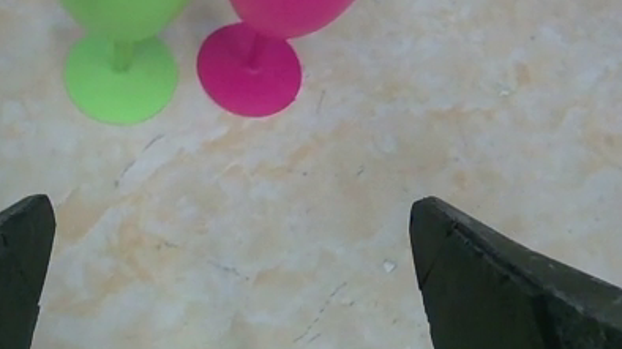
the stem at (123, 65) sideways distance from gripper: 0.07 m left
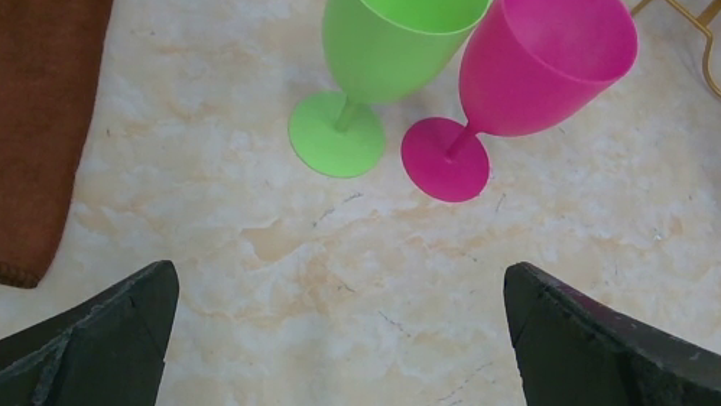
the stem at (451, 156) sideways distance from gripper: 0.09 m right
